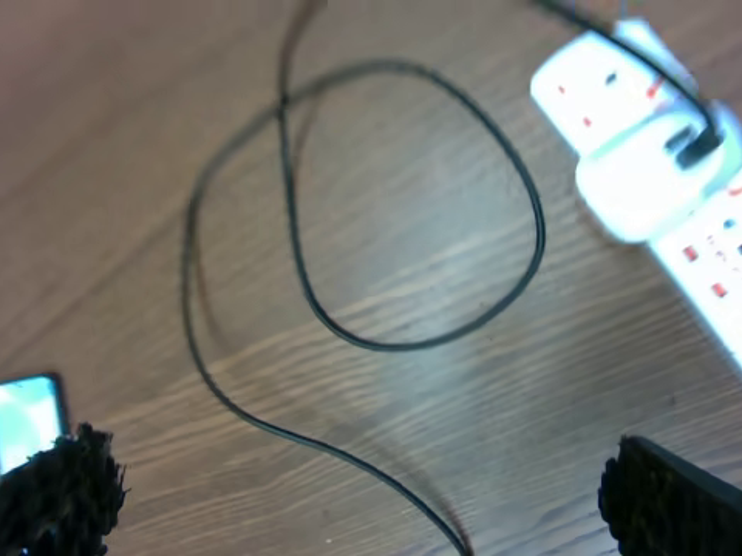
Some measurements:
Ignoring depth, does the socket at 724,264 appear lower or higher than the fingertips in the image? higher
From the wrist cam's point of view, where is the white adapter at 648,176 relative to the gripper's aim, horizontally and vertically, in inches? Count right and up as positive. 4.9, 0.7
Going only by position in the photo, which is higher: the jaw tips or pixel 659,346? pixel 659,346
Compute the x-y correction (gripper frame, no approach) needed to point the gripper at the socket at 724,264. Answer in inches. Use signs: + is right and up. 6.8, -1.0
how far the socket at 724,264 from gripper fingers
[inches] 9.2
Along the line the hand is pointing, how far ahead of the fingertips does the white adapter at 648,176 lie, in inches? 6.0
